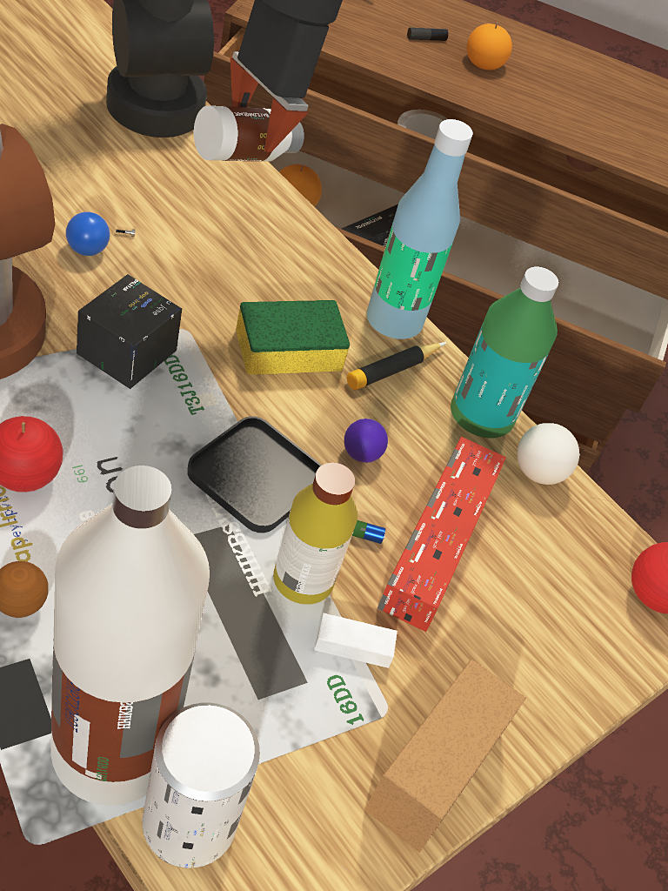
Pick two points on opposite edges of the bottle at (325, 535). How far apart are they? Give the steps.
True span ≈ 5.0 cm
Edges: (287, 522), (348, 543)
Span in the image = √((348 − 287)² + (543 − 522)²) = 65 px
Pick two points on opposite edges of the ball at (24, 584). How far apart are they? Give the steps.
True span ≈ 4.1 cm
Edges: (24, 561), (24, 616)
Span in the image = 616 − 561 = 55 px
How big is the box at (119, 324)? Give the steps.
True span ≈ 9.1 cm
Edges: (87, 303), (168, 357)
Span in the image = √((168 − 87)² + (357 − 303)²) = 97 px
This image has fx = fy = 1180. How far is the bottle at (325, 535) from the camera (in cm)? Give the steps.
Depth = focal length × true span / span in the image = 1180 × 5.0 / 65 = 90.8 cm
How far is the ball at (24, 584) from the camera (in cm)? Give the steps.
Depth = focal length × true span / span in the image = 1180 × 4.1 / 55 = 88.0 cm
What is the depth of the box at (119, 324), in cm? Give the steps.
Depth = focal length × true span / span in the image = 1180 × 9.1 / 97 = 110.7 cm
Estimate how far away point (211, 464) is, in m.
1.031
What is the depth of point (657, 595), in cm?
99.3
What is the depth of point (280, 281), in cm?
120.3
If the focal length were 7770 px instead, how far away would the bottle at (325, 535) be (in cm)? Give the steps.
Depth = focal length × true span / span in the image = 7770 × 5.0 / 65 = 597.7 cm
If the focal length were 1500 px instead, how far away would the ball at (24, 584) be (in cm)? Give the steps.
Depth = focal length × true span / span in the image = 1500 × 4.1 / 55 = 111.8 cm
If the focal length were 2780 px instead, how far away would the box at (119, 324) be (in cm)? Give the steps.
Depth = focal length × true span / span in the image = 2780 × 9.1 / 97 = 260.8 cm
